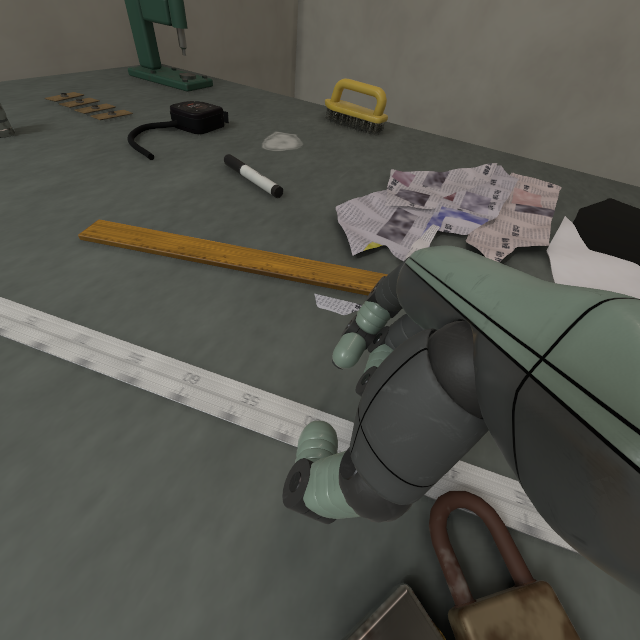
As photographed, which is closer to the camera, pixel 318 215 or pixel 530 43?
pixel 318 215

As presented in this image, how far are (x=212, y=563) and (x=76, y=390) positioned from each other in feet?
0.511

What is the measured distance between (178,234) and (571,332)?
0.396 meters

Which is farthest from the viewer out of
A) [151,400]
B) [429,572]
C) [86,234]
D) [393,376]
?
[86,234]

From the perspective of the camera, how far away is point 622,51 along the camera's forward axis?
1.185 metres

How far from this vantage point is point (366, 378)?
176 mm

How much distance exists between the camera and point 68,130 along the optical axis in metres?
0.554

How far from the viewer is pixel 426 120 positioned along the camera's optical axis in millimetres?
1594

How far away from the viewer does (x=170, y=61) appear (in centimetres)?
108.4

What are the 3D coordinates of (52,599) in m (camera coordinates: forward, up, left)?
(0.157, -0.138, 0.132)

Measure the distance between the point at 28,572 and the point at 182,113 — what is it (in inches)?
26.40

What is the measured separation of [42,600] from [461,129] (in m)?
1.945

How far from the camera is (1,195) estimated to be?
39.4 centimetres

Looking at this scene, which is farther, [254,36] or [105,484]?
[254,36]

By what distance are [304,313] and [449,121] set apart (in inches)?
67.07

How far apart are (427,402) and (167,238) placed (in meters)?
0.357

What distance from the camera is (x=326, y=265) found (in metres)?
0.355

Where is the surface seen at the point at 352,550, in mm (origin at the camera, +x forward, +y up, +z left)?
(183, -133, -19)

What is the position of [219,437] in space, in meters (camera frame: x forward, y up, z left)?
(0.220, -0.081, 0.070)

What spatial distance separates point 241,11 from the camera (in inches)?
49.65

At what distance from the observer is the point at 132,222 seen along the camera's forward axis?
38.5 cm

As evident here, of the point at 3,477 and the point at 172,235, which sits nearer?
the point at 3,477

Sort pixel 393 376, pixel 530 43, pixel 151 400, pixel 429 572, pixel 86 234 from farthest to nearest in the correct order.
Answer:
1. pixel 530 43
2. pixel 86 234
3. pixel 151 400
4. pixel 429 572
5. pixel 393 376
